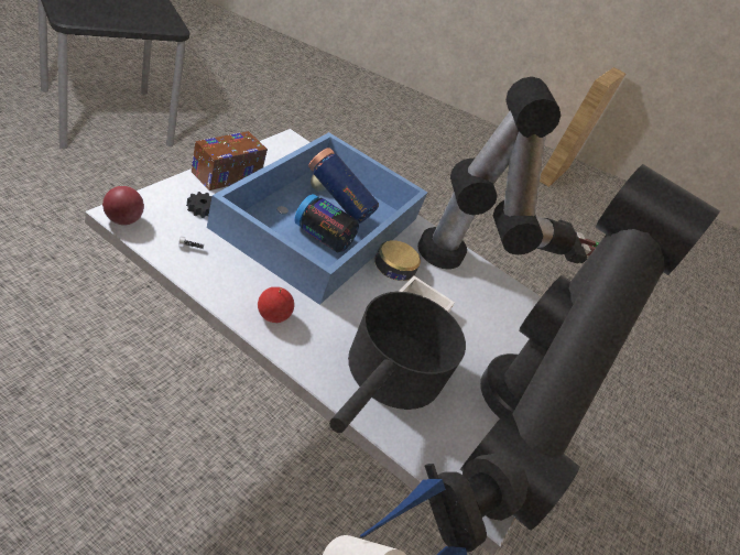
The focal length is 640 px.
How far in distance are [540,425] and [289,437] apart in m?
0.987

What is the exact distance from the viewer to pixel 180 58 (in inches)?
88.28

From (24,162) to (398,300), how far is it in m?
1.691

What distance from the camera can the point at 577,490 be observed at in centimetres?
187.1

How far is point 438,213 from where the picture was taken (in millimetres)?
2716

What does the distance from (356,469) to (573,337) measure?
3.223 feet

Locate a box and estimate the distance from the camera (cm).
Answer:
[227, 159], 122.7 cm

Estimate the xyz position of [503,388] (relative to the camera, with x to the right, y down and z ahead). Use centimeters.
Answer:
(22.1, 18.3, 105.8)

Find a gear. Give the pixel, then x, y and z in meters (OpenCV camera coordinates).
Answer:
[199, 204], at (-0.316, -0.136, 1.189)

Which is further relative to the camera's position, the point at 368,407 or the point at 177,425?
the point at 177,425

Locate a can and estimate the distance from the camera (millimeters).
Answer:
[398,260], 1218 millimeters

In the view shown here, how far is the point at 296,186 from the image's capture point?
1347 mm

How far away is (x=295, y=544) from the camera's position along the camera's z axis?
1.501 metres

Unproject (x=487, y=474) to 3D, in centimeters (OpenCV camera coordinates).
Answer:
(15.3, 25.6, 83.5)

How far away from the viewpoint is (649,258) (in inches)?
33.96

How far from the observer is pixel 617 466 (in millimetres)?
1987

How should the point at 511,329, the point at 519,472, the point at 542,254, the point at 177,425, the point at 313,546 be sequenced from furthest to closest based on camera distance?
the point at 542,254 > the point at 177,425 > the point at 313,546 > the point at 511,329 > the point at 519,472

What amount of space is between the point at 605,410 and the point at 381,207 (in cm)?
123.4

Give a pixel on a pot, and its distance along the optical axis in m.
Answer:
(410, 345), 1.108 m

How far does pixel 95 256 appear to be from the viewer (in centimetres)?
195.6

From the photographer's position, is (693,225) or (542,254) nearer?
(693,225)
